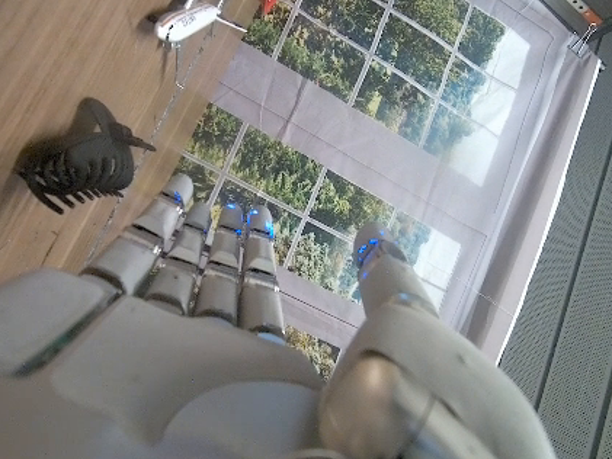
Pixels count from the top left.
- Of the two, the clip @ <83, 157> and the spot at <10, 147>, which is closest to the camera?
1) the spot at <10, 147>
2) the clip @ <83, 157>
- 1
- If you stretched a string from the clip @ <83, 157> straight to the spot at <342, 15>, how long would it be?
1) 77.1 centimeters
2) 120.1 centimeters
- 1
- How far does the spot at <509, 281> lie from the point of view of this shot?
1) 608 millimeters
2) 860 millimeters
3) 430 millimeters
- 2
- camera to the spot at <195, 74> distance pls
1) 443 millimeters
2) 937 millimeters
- 1
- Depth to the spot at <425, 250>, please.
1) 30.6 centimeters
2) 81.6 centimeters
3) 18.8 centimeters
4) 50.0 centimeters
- 2
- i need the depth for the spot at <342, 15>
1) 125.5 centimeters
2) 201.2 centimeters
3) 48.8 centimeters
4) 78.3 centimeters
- 4
